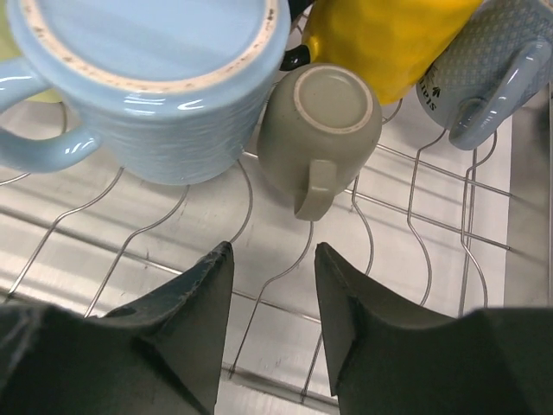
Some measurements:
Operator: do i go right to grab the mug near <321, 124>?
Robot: Yes
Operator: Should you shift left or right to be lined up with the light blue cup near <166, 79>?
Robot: Horizontally, the light blue cup near <166, 79> is offset from the gripper to the left.
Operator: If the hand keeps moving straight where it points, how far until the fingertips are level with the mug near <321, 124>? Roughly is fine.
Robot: Looking down the gripper's axis, the fingertips are behind the mug near <321, 124> by 2 in.
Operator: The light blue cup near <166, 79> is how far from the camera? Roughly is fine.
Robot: The camera is separated from the light blue cup near <166, 79> by 4 in.
